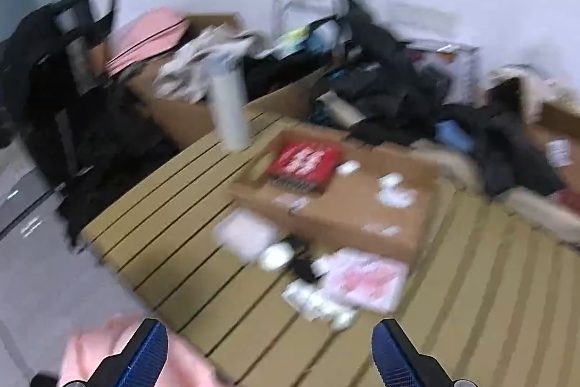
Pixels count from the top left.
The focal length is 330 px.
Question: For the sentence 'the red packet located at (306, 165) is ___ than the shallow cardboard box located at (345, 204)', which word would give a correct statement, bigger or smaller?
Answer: smaller

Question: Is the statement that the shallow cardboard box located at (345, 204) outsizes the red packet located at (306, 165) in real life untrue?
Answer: no

